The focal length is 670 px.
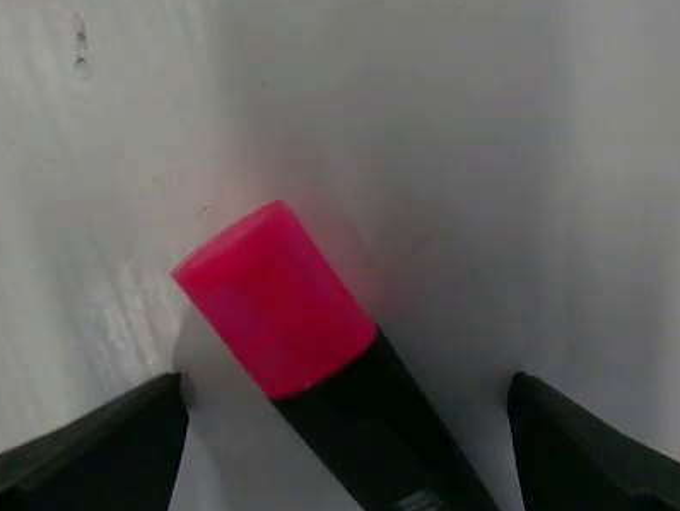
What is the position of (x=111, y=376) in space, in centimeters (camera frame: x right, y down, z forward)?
(-5.1, 2.7, 15.1)

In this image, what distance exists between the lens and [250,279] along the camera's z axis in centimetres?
12.5

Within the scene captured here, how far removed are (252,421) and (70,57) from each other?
84 millimetres

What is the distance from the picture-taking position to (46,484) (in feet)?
0.28

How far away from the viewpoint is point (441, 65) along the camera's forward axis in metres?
0.12

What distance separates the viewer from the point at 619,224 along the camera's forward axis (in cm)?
13.2

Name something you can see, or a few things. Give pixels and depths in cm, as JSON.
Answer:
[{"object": "pink-capped highlighter", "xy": [349, 414], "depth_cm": 13.4}]

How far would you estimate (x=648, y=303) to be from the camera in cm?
13.7

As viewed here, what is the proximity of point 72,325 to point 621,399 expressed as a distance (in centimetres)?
12.2

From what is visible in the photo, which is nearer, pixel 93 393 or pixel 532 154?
pixel 532 154

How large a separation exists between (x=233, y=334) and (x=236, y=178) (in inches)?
1.20

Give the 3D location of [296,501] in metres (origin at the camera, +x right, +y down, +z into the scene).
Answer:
(-0.011, 0.060, 0.160)

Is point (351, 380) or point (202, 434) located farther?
point (202, 434)

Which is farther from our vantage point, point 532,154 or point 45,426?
point 45,426

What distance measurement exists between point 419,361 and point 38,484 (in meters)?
0.08

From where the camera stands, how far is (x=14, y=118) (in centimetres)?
13.3

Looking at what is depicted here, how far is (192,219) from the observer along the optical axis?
13.8 cm

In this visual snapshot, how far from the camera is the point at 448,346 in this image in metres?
0.14
